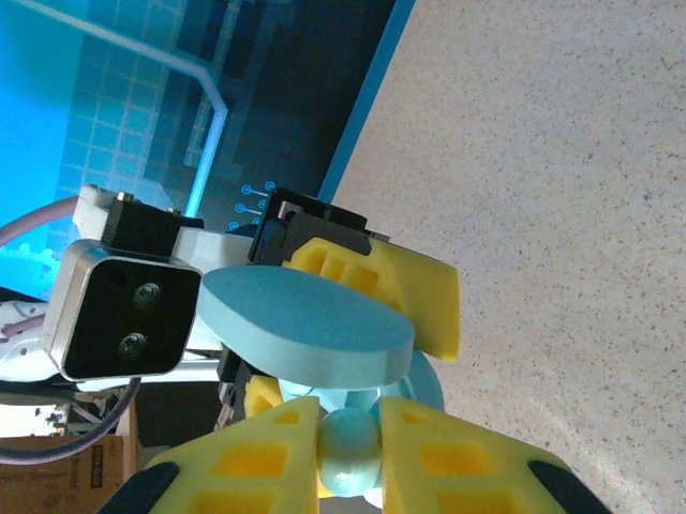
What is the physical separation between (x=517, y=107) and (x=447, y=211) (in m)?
0.135

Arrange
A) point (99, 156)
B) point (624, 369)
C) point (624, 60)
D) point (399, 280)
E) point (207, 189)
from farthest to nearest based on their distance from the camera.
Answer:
point (207, 189) > point (99, 156) > point (624, 60) > point (624, 369) > point (399, 280)

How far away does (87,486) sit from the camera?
173.5 cm

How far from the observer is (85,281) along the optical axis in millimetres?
124

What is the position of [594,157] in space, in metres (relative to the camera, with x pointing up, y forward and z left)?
(0.092, 0.368, -0.221)

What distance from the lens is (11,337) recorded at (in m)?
0.337

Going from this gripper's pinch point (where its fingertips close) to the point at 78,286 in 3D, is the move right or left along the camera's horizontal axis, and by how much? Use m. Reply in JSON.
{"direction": "left", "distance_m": 0.082}

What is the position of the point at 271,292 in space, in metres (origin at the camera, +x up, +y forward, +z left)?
(-0.007, 0.096, 0.017)

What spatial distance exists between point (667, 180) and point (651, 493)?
22.9cm

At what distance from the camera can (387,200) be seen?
23.91 inches

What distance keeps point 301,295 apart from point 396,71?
633mm

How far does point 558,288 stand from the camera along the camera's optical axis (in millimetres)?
374

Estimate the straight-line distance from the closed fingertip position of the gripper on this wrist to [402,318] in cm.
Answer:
2.5

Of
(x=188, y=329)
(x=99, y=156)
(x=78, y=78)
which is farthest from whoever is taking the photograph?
(x=99, y=156)

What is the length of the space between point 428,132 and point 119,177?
0.474 metres

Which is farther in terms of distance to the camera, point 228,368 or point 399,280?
point 228,368

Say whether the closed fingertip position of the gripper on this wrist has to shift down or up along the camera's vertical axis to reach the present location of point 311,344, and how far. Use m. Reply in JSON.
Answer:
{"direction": "up", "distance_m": 0.019}

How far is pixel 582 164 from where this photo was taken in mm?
375

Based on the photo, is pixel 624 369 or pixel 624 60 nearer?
pixel 624 369

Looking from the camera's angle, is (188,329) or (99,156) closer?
(188,329)

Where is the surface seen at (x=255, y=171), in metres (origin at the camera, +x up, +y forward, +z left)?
(0.158, 0.739, 0.157)

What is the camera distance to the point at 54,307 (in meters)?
0.133

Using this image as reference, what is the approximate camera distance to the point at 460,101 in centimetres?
51.9

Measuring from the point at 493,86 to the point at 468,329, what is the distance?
27.8 cm

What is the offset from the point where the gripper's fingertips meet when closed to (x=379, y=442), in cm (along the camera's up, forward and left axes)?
(-0.1, -1.0, -0.6)

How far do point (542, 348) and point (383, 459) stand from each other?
0.346 metres

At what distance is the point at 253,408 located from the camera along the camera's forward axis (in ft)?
0.485
